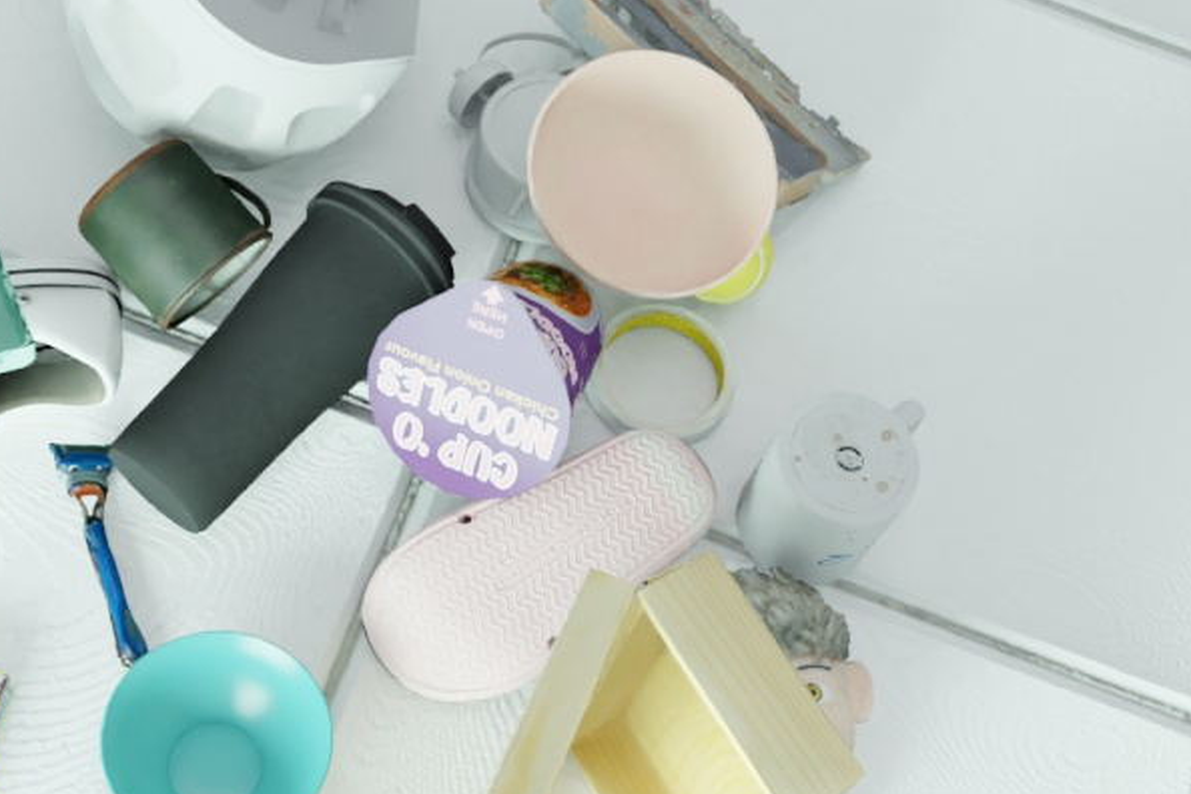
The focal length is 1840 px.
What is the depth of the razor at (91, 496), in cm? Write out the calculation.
Edge pixels: (77, 445), (145, 654)
True size across the view ~ 12.5 cm
Apparent size = sqrt((145 - 77)**2 + (654 - 445)**2) = 220 px
Depth = focal length * true size / apparent size = 1840 * 12.5 / 220 = 104.5 cm
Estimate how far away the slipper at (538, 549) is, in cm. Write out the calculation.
Edge pixels: (376, 656), (715, 487)
True size across the view ~ 21.8 cm
Apparent size = sqrt((715 - 376)**2 + (656 - 487)**2) = 379 px
Depth = focal length * true size / apparent size = 1840 * 21.8 / 379 = 105.8 cm
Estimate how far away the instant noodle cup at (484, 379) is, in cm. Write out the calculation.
Edge pixels: (510, 264), (510, 497)
True size across the view ~ 13.6 cm
Apparent size = 497 - 264 = 233 px
Depth = focal length * true size / apparent size = 1840 * 13.6 / 233 = 107.4 cm
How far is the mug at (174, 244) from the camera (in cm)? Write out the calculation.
Edge pixels: (120, 167), (227, 289)
True size across the view ~ 9.6 cm
Apparent size = sqrt((227 - 120)**2 + (289 - 167)**2) = 162 px
Depth = focal length * true size / apparent size = 1840 * 9.6 / 162 = 109.0 cm
